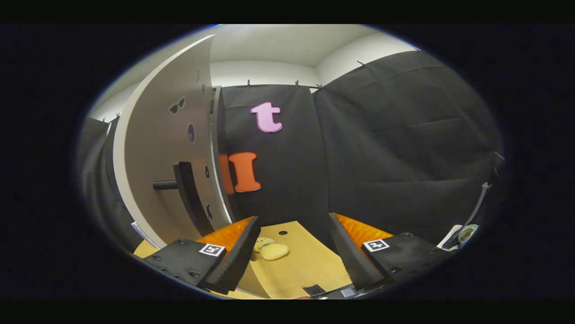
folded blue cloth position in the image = Not visible.
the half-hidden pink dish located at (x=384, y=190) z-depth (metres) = Not visible.
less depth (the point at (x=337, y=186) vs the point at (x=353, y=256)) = point at (x=353, y=256)
